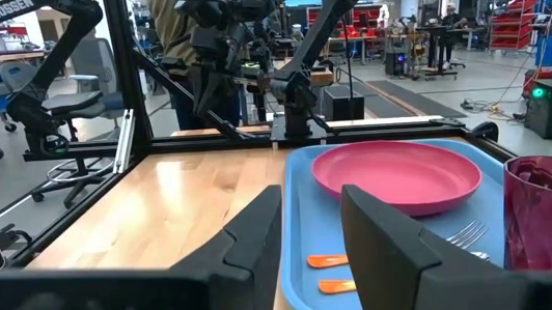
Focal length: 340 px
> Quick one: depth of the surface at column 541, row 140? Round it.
2.81 m
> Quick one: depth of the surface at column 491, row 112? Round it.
3.26 m
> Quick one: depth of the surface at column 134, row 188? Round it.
0.57 m
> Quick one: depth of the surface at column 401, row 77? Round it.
4.80 m
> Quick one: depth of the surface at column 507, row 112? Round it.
3.24 m
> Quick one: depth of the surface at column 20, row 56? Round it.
2.84 m
